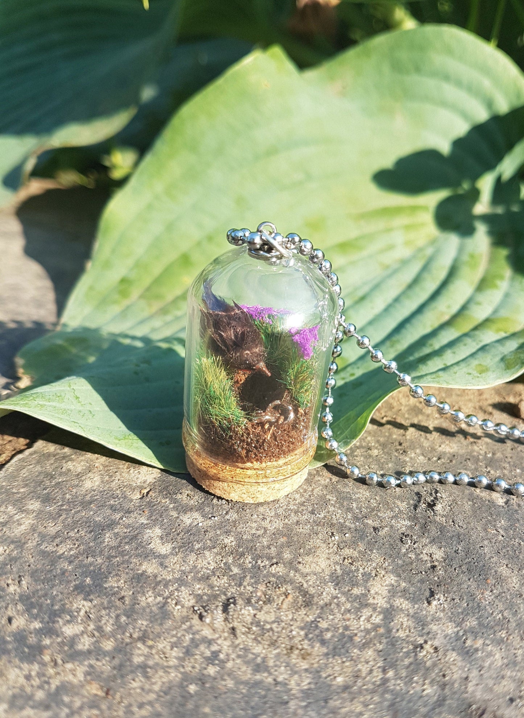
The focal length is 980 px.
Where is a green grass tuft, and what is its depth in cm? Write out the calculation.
Pixel: (289, 363)
Edges: (262, 322), (310, 402)
Size in the image = √((310 - 262)² + (402 - 322)²) = 93 px
Physical size ≈ 1.5 cm
Distance = focal length × physical size / size in the image = 980 × 1.5 / 93 = 15.8 cm
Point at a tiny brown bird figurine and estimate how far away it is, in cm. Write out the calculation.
Pixel: (233, 334)
Edges: (203, 285), (266, 375)
Size in the image = √((266 - 203)² + (375 - 285)²) = 110 px
Physical size ≈ 1.7 cm
Distance = focal length × physical size / size in the image = 980 × 1.7 / 110 = 15.1 cm
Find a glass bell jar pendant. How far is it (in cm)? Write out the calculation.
Pixel: (256, 366)
Edges: (243, 500), (271, 224)
Size in the image = √((271 - 243)² + (500 - 224)²) = 277 px
Physical size ≈ 4.4 cm
Distance = focal length × physical size / size in the image = 980 × 4.4 / 277 = 15.6 cm
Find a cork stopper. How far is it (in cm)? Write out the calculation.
Pixel: (248, 473)
Edges: (188, 469), (305, 476)
Size in the image = √((305 - 188)² + (476 - 469)²) = 117 px
Physical size ≈ 1.9 cm
Distance = focal length × physical size / size in the image = 980 × 1.9 / 117 = 15.9 cm
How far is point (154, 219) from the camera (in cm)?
20.9
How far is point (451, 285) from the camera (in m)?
0.201
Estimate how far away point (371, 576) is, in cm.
15.1
